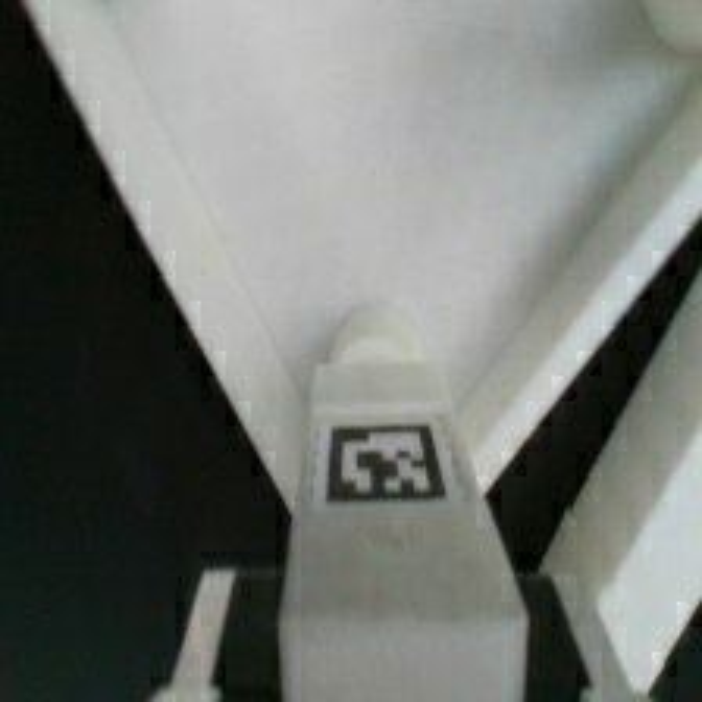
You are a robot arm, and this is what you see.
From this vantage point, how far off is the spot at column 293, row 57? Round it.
Close to 15 cm.
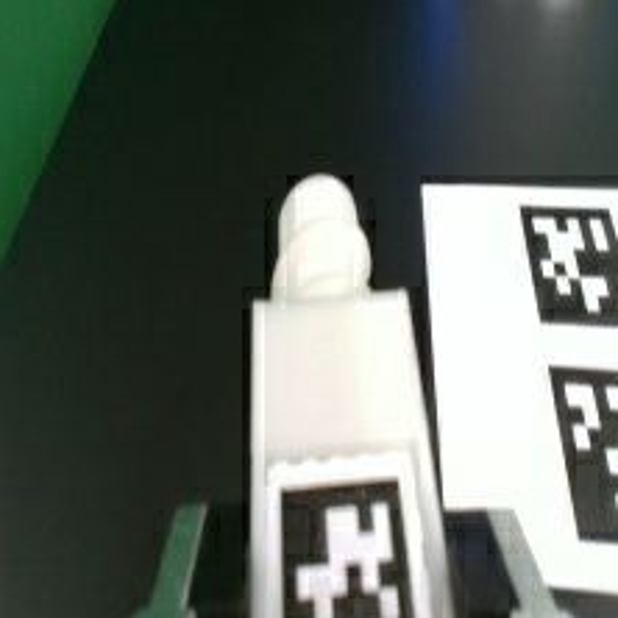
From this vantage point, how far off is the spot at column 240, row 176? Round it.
Close to 27 cm.
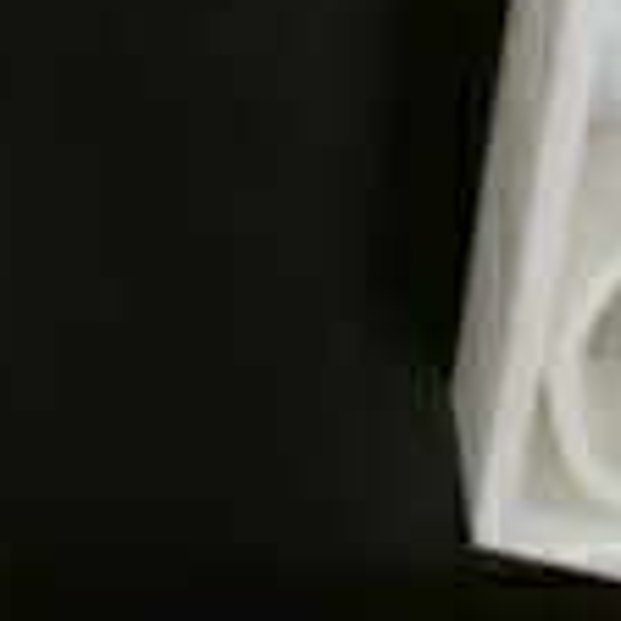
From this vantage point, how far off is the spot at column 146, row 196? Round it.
Close to 18 cm.
